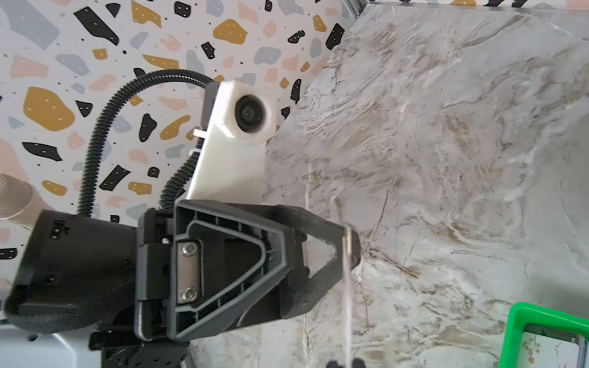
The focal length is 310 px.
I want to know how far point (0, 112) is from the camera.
Looks like 55.5 centimeters.
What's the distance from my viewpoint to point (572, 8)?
I'd say 37.4 centimeters.
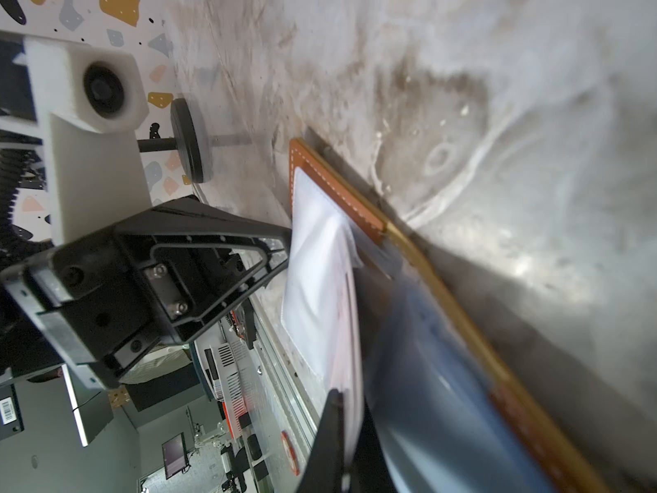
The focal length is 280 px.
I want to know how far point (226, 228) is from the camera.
Looks like 13.5 centimeters.
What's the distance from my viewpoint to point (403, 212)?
I'd say 7.4 centimeters.
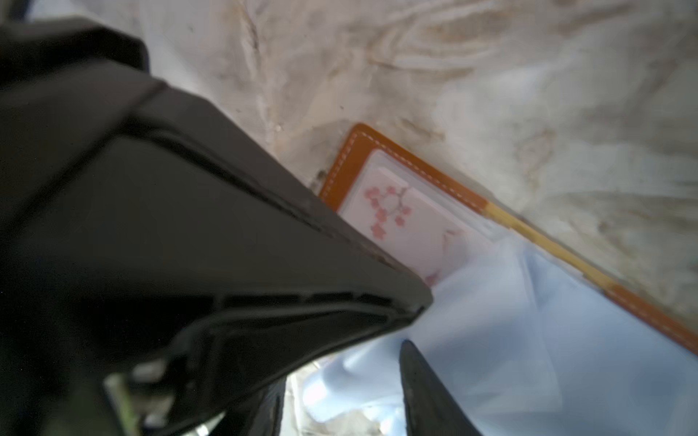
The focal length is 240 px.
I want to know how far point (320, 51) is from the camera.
Looks like 11.2 centimeters.
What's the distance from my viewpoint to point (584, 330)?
I'd say 7.9 centimeters.
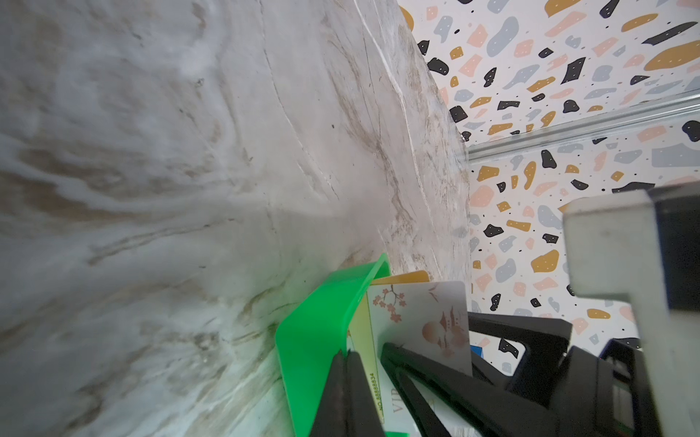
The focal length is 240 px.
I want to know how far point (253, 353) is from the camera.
Looks like 12.9 centimeters.
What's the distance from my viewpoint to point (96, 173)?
I'd say 8.6 centimeters.
